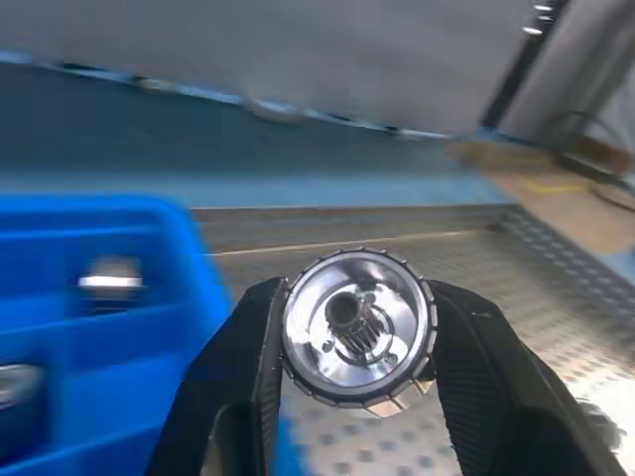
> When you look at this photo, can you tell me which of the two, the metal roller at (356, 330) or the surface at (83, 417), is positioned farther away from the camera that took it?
surface at (83, 417)
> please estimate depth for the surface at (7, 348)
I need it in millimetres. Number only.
153
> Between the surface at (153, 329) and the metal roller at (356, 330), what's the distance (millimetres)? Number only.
129
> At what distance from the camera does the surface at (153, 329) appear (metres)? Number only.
0.184
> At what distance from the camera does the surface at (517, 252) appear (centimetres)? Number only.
44.9
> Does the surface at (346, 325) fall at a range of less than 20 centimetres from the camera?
Yes
